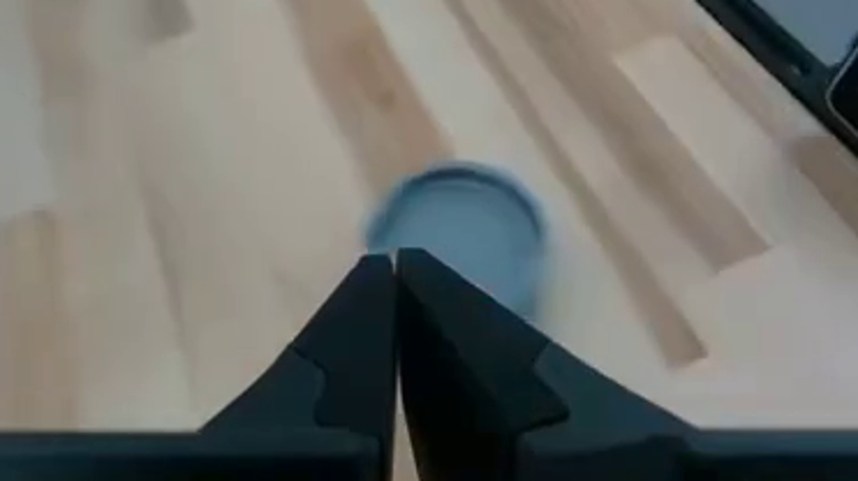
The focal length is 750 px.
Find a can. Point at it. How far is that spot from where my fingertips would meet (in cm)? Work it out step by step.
Where the fingertips would meet: pixel (389, 284), depth: about 11.0 cm
Can: pixel (459, 220), depth: about 28.0 cm
Forward = object depth - fingertip depth = 28.0 - 11.0 = 17.0 cm
Right of the fingertips: about 4.2 cm
Down from the fingertips: about 0.6 cm
Total distance = sqrt(forward^2 + right^2 + down^2) = sqrt(17.0^2 + 4.2^2 + 0.6^2) = 17.5 cm
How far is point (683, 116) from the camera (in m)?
0.32
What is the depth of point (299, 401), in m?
0.06
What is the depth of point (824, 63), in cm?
32.8
